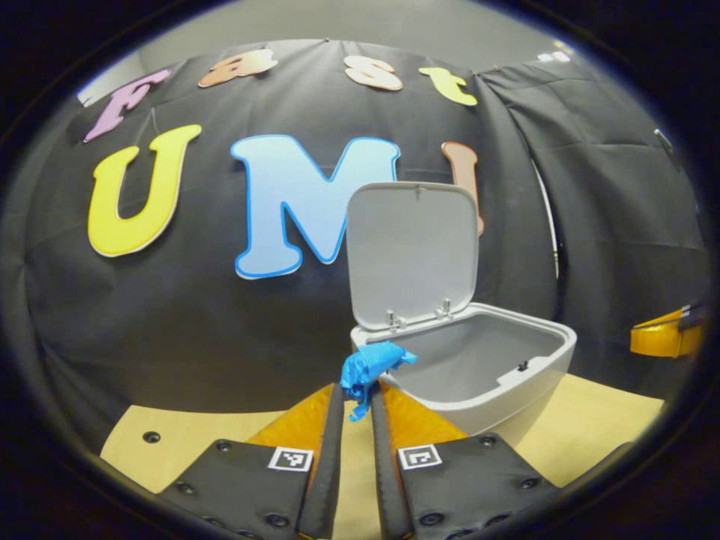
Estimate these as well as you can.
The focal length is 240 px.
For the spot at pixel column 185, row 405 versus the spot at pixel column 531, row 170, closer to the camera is the spot at pixel column 185, row 405.
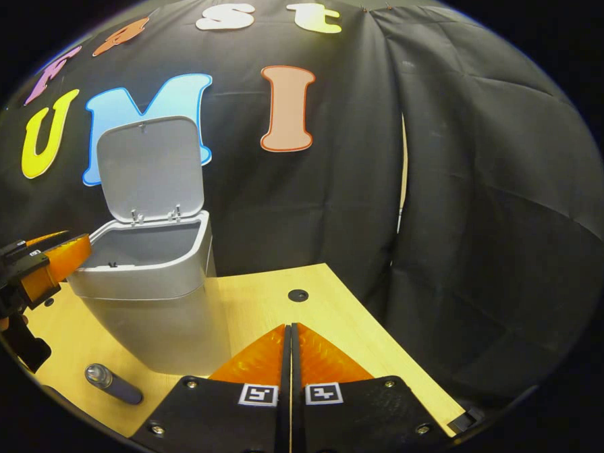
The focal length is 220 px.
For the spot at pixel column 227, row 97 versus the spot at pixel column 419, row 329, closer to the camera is the spot at pixel column 227, row 97.
